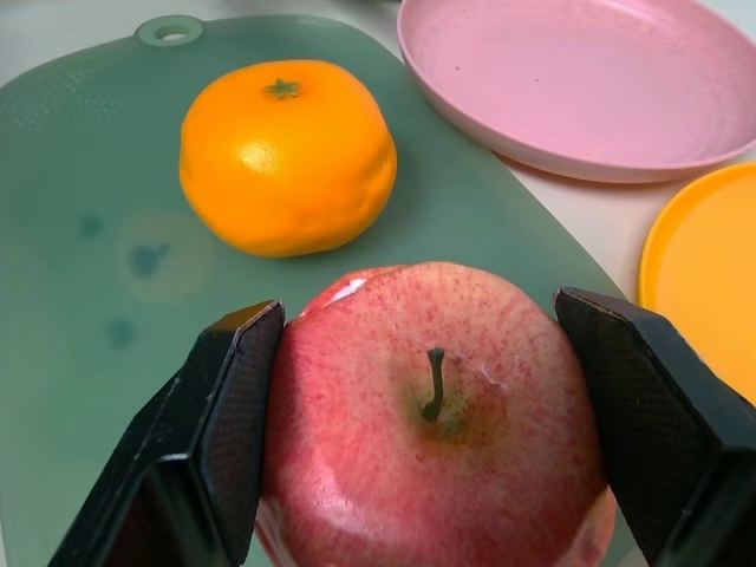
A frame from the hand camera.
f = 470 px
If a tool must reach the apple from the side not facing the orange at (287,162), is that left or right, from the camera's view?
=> right
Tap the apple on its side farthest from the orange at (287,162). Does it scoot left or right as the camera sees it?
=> left
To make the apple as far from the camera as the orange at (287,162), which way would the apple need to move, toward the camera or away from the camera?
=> away from the camera
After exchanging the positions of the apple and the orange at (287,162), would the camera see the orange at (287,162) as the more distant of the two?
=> no
